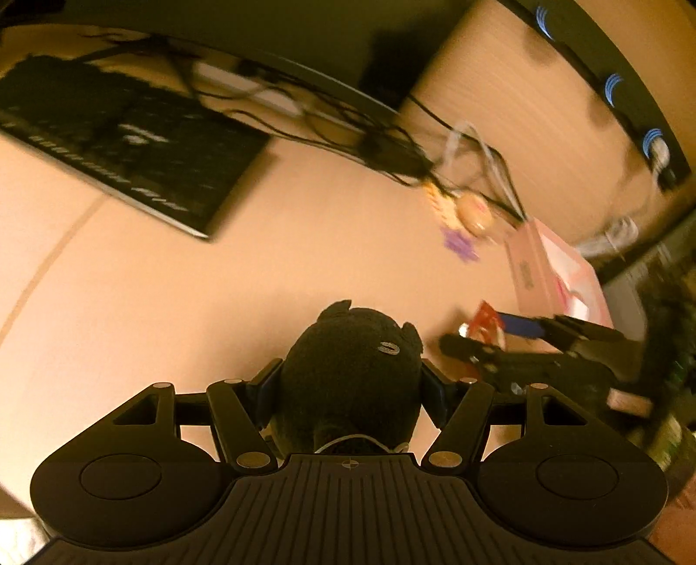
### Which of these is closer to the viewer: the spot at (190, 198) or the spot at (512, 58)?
The spot at (190, 198).

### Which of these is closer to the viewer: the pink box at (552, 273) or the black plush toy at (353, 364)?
The black plush toy.

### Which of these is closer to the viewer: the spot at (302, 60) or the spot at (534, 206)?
The spot at (302, 60).

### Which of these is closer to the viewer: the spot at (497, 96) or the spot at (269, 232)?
The spot at (269, 232).

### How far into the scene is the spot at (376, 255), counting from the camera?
13.4 inches.

